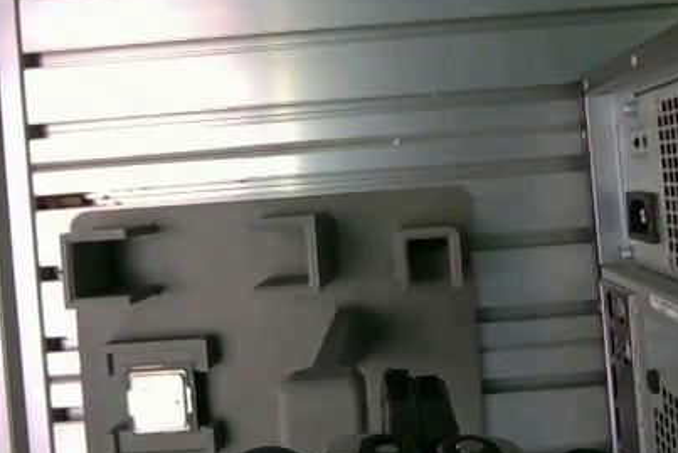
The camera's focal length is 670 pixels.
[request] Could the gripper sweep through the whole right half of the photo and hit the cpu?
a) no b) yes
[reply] a)
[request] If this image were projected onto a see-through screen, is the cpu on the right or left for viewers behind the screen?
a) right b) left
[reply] a)
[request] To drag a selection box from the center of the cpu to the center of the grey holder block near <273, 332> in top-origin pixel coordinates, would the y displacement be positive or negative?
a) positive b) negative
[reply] b)
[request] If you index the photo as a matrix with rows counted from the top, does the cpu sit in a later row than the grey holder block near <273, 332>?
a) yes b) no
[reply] a)
